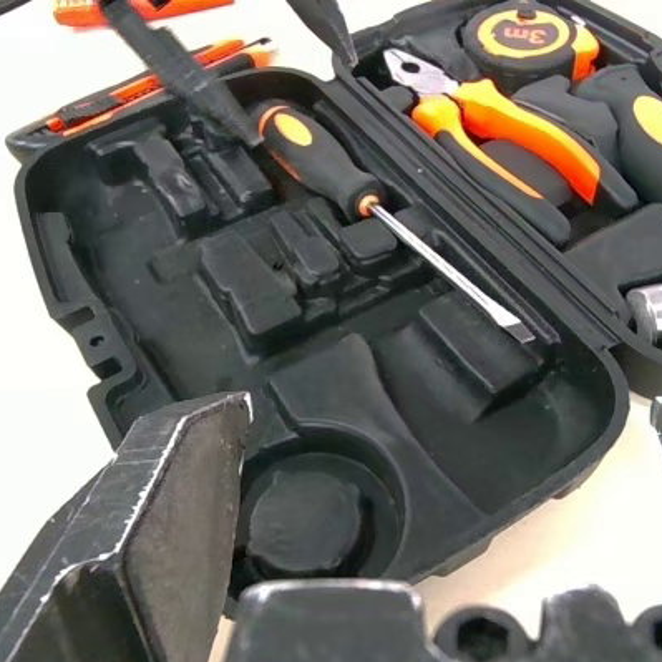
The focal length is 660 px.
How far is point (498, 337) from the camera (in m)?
0.21
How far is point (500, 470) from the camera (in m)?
0.19
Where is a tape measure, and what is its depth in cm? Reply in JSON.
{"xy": [520, 42], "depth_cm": 30.0}
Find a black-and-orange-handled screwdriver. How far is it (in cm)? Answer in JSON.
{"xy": [302, 145], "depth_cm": 26.7}
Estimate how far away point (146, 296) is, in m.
0.24
